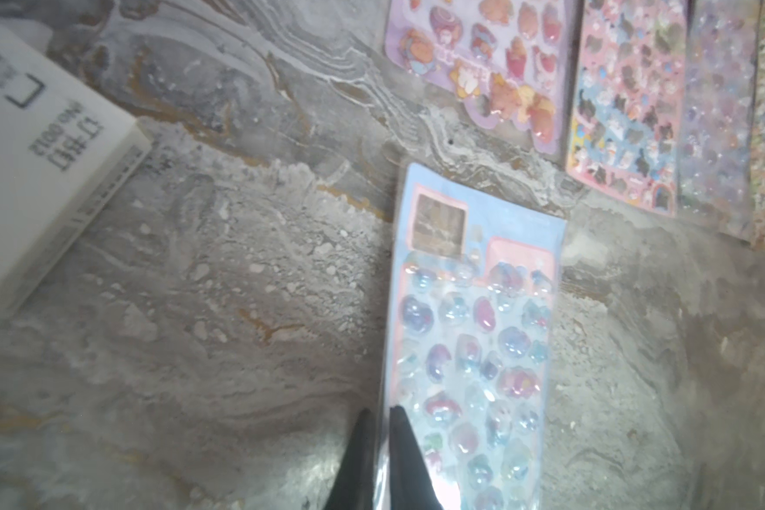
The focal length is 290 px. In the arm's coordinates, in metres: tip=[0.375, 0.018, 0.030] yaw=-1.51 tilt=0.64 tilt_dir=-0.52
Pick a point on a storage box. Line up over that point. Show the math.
Storage box: pixel (60, 147)
Going straight down, the gripper lands at: (369, 402)
Error right in the picture ≈ -0.082 m
Error up in the picture ≈ 0.072 m
Picture right, in the arm's axes = (cos(yaw), sin(yaw)) = (cos(-1.51), sin(-1.51)) = (0.061, -0.998)
Picture up, in the arm's axes = (-sin(yaw), cos(yaw)) = (0.998, 0.061)
Move = error right × picture right + error up × picture up = -0.082 × (0.061, -0.998) + 0.072 × (0.998, 0.061) = (0.067, 0.086) m
New position = tip + move = (0.375, 0.018) + (0.067, 0.086) = (0.442, 0.104) m
Length of the move = √(0.067² + 0.086²) = 0.109 m
Already lined up (within 0.02 m)? 0.109 ≥ 0.02, so no
